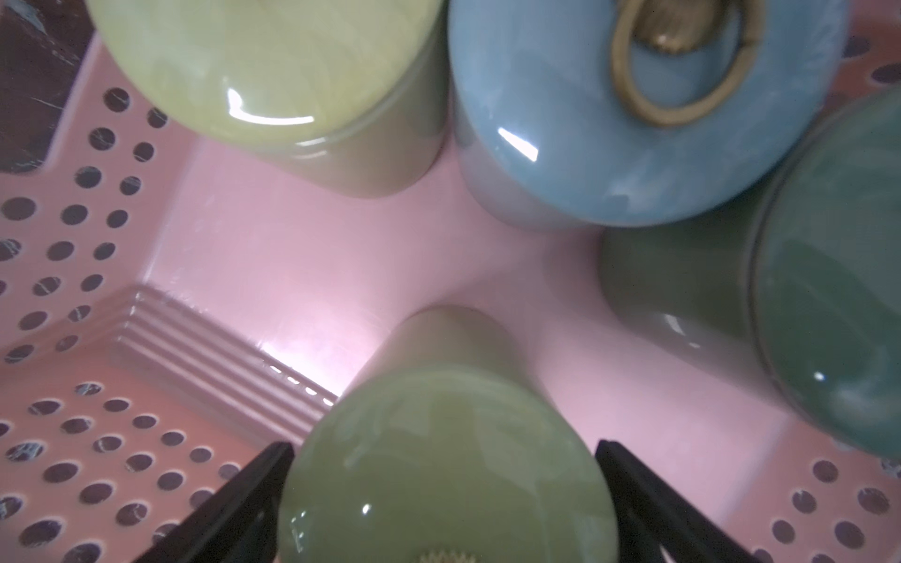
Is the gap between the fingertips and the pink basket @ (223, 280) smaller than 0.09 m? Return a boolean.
false
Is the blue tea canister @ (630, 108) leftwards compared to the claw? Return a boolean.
false
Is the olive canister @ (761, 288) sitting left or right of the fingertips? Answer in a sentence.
Relative to the gripper, the olive canister @ (761, 288) is on the right.
